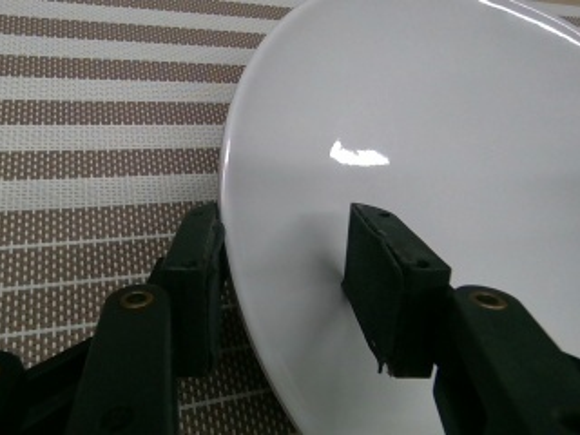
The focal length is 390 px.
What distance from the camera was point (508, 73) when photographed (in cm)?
18.7

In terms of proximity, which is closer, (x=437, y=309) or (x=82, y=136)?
(x=437, y=309)

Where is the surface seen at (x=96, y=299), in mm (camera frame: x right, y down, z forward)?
(-56, 24, 108)

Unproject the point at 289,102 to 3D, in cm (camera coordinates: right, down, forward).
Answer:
(-0.1, -3.7, 12.7)

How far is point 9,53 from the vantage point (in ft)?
0.454

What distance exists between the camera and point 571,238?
0.173m

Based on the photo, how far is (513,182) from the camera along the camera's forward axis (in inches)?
7.00

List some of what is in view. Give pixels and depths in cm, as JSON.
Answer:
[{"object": "plate", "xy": [448, 136], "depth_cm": 17.4}, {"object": "placemat", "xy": [33, 136], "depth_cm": 12.6}]

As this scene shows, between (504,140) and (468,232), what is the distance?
0.053 m

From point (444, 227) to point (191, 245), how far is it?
0.110 metres

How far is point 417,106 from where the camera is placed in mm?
170

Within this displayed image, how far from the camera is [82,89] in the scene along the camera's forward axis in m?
0.141

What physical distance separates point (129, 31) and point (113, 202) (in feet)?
0.278

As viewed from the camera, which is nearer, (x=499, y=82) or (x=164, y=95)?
(x=164, y=95)

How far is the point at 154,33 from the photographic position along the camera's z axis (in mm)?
167

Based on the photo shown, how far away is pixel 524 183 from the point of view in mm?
178

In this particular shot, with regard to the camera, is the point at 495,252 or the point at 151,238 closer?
the point at 151,238

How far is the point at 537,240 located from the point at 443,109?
66mm
